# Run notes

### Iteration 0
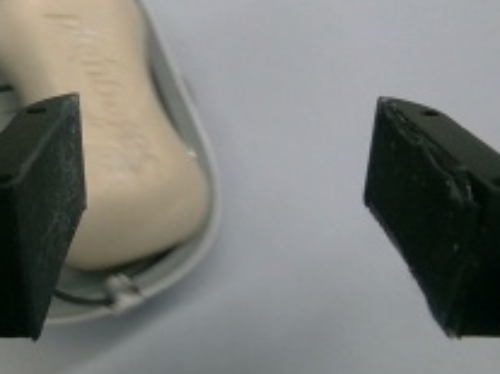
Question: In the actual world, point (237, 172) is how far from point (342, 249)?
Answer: Just about 0.049 m.

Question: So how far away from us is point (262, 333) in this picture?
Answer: It's 0.195 m away.

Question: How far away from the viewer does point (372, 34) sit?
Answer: Looks like 0.227 m.


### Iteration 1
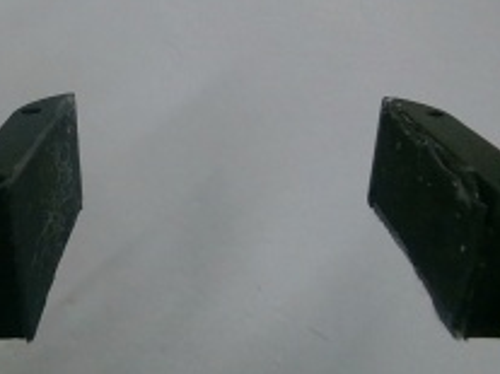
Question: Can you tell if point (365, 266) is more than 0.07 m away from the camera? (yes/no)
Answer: Yes

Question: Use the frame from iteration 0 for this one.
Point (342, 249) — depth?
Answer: The camera is 0.206 m from point (342, 249).

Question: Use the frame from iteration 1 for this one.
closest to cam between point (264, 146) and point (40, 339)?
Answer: Going with point (40, 339).

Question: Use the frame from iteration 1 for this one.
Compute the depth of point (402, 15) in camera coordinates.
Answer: Somewhere near 0.216 m.

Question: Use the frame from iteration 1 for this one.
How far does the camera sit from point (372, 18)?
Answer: It's 0.211 m away.

